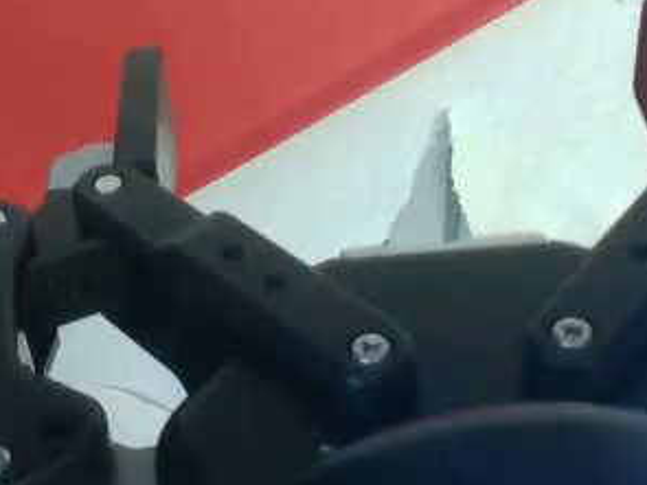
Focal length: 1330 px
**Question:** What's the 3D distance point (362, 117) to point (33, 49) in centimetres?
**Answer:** 17.4 centimetres.

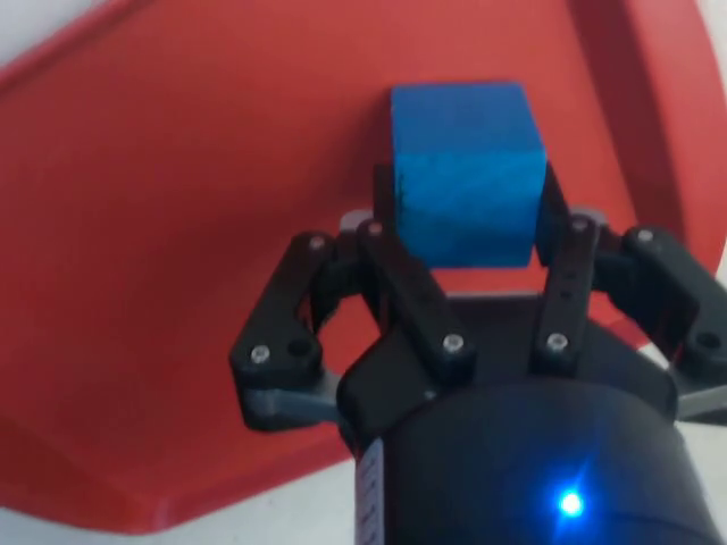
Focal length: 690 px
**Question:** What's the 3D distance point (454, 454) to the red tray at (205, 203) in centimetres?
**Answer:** 20.0 centimetres.

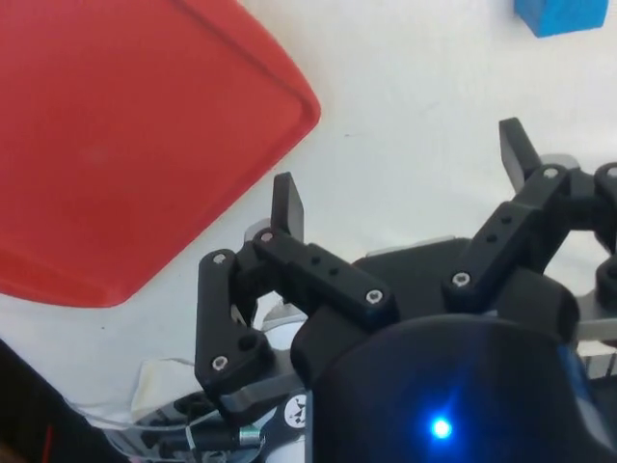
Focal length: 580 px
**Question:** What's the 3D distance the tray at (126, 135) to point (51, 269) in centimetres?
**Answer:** 20.1 centimetres.

